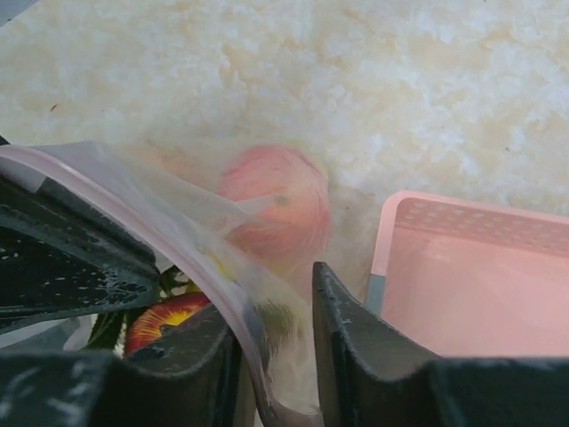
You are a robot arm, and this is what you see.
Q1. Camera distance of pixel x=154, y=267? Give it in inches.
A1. Approximately 4.6 inches.

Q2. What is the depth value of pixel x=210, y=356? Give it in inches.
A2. Approximately 2.8 inches.

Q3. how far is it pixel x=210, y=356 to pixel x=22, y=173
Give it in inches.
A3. Approximately 2.3 inches.

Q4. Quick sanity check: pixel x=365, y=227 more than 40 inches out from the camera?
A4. No.

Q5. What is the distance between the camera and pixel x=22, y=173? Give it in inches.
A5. Approximately 3.6 inches.

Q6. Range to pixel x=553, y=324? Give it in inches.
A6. Approximately 14.1 inches.

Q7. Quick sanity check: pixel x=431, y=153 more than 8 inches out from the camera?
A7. Yes.

